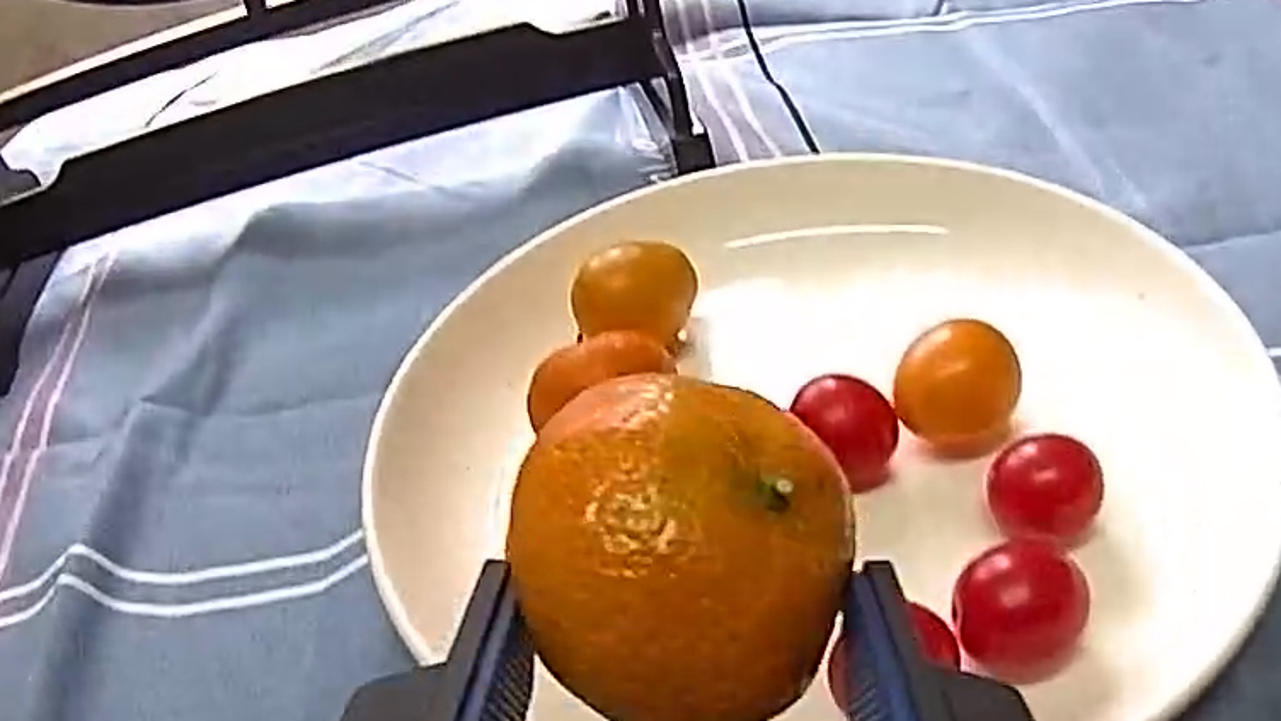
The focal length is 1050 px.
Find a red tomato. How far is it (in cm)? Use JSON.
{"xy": [1043, 486], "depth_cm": 25.1}
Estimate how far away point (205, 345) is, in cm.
39.0
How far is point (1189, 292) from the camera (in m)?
0.296
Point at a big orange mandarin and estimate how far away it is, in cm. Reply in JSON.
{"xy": [675, 517], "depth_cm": 10.5}
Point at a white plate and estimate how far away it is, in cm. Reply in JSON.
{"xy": [827, 263], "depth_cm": 36.7}
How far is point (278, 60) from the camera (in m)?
0.629
